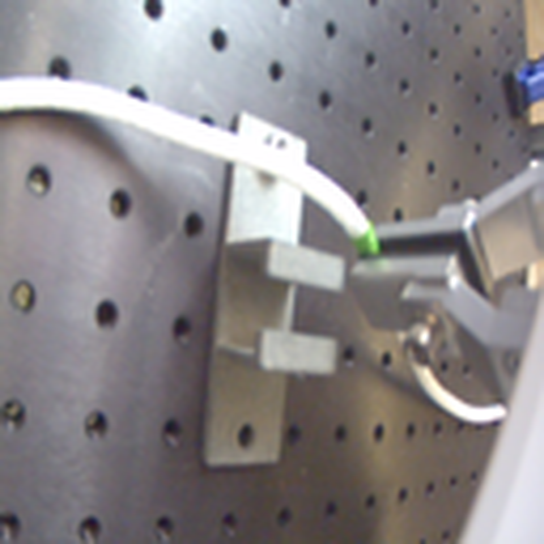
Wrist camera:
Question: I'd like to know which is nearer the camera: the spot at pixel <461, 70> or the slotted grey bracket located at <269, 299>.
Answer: slotted grey bracket located at <269, 299>

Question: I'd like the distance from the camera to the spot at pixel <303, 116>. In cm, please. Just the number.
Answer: 17

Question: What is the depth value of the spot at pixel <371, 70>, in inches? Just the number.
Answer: 8

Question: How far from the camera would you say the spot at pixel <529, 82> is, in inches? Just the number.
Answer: 11

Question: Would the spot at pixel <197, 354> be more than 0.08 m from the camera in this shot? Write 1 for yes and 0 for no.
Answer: 1

